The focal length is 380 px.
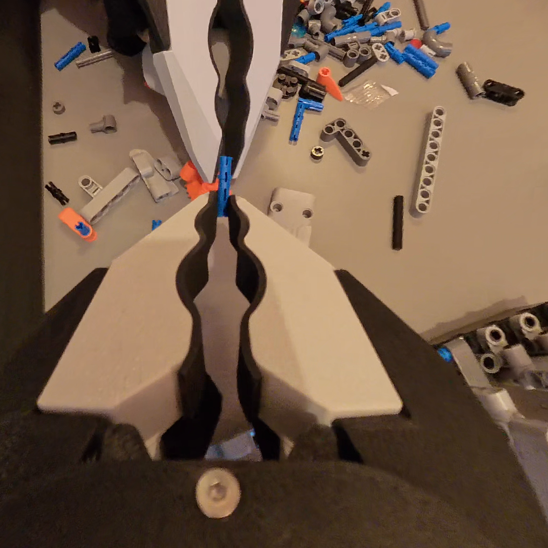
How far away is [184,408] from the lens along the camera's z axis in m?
0.078

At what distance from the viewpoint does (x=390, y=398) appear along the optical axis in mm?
72

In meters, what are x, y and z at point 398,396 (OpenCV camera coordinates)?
(0.021, 0.021, 0.072)

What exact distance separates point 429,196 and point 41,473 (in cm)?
21.0

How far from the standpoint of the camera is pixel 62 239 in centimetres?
19.2

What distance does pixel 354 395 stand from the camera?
0.071 metres

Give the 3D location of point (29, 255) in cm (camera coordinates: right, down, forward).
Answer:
(-12.8, -1.0, 17.8)

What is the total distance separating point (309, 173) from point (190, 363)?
0.553 feet

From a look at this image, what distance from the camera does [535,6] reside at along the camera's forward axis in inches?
10.43

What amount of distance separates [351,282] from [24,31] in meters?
0.264

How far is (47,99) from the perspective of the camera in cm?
21.1

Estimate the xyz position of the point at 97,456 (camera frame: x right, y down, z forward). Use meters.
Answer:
(-0.029, 0.028, 0.060)

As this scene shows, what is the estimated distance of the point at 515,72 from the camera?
250 millimetres

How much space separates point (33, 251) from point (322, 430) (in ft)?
0.596

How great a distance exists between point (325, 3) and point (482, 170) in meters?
0.147

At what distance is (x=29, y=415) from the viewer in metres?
0.060

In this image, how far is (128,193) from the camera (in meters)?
0.203

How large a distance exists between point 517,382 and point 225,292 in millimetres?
128
